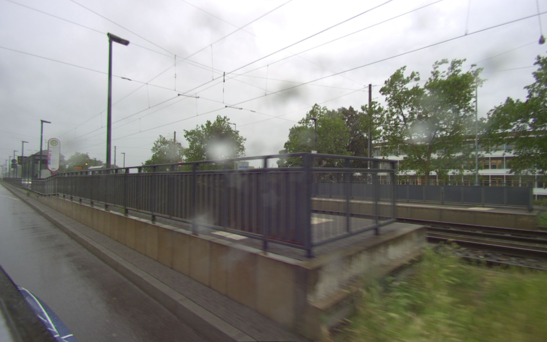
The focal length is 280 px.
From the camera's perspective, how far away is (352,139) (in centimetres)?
3778

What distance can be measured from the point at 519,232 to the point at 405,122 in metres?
22.9

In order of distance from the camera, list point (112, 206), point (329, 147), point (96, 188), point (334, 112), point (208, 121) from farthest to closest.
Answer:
1. point (208, 121)
2. point (334, 112)
3. point (329, 147)
4. point (96, 188)
5. point (112, 206)

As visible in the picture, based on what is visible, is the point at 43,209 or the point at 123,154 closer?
the point at 43,209

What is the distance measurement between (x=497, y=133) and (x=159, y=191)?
27476 millimetres

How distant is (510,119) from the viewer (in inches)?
926

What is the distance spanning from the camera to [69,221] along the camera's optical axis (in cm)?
831

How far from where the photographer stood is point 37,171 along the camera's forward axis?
20.5 meters

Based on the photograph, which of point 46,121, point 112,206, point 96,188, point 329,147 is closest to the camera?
point 112,206

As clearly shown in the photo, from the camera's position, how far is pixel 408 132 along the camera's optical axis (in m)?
26.6

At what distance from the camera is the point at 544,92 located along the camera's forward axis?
20.6 metres

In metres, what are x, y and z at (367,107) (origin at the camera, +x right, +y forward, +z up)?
(9.14, 26.41, 5.65)

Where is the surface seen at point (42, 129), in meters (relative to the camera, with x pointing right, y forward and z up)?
(-14.81, 18.56, 2.59)

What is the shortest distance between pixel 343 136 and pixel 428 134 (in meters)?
8.85

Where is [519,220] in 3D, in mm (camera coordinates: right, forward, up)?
(7318, 8300, -1438)

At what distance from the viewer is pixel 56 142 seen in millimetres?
15619

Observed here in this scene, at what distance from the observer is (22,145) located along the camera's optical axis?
29284 mm

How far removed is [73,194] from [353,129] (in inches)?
1356

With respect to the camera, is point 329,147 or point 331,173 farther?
point 331,173

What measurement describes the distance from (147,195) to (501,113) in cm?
2597

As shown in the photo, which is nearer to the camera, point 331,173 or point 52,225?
point 52,225

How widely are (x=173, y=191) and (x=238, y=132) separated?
161 ft

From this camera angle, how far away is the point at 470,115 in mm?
24427
